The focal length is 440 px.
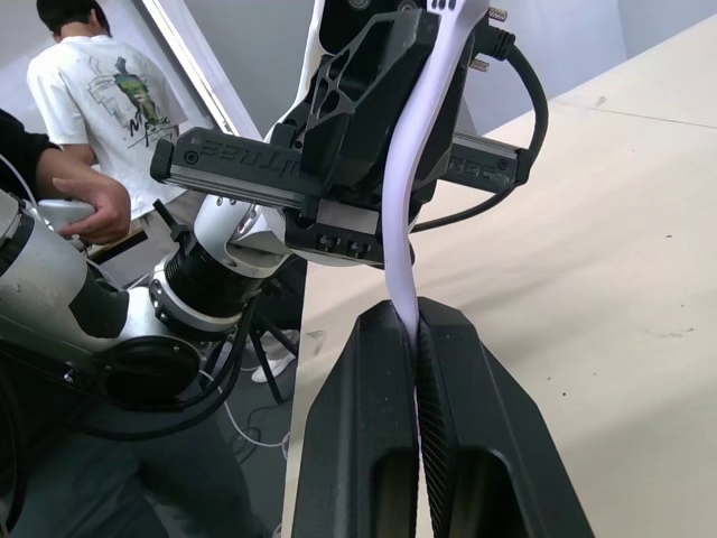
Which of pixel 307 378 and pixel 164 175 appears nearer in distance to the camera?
pixel 164 175

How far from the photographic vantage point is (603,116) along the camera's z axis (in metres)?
0.487

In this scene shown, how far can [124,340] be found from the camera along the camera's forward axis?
0.272m

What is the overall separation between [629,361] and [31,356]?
33.3 cm

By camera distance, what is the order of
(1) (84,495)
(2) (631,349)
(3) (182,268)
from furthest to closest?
(1) (84,495)
(3) (182,268)
(2) (631,349)

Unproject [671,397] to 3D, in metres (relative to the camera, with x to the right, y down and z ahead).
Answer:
(0.137, 0.056, 0.191)

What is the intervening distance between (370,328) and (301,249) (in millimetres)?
62

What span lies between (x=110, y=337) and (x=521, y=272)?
27.6 centimetres

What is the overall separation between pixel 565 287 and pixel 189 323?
0.795ft

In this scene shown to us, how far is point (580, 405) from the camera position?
208mm

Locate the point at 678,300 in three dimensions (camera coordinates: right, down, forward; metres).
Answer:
(0.170, 0.017, 0.231)

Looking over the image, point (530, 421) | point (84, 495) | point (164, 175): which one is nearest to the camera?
point (530, 421)

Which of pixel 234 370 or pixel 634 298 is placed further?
pixel 234 370

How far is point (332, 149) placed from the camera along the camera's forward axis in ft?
0.349

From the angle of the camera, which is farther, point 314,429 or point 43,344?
point 43,344

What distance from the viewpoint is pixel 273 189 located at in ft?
0.406

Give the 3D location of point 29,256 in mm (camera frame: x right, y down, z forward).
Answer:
(-172, -6, 231)

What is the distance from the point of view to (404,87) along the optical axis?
81mm

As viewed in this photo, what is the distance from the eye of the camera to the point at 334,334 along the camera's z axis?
373 mm

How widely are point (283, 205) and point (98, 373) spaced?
0.729ft

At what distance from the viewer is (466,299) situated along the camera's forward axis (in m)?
0.320

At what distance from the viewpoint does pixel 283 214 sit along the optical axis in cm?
13.0
